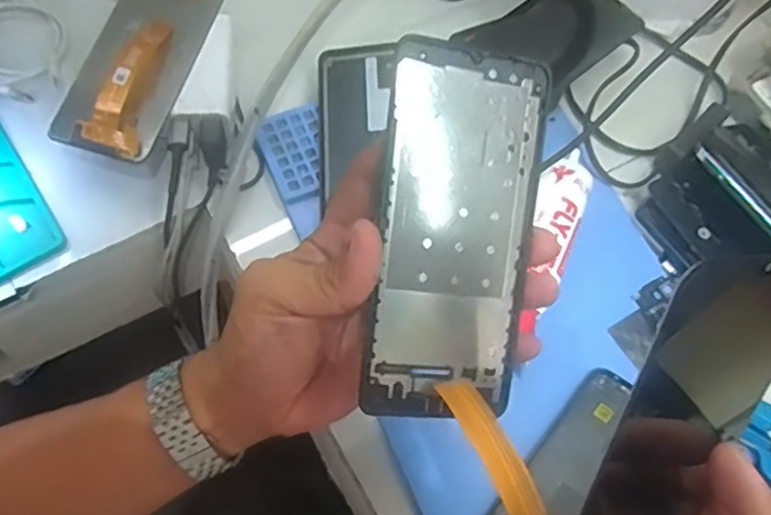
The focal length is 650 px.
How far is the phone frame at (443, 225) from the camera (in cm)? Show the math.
Edge pixels: (472, 51), (429, 418)
Real span ≈ 16.5 cm
Span in pixels = √((472 - 429)² + (418 - 51)²) = 370 px
Distance = focal length · real span / span in pixels = 650 · 16.5 / 370 = 29.0 cm
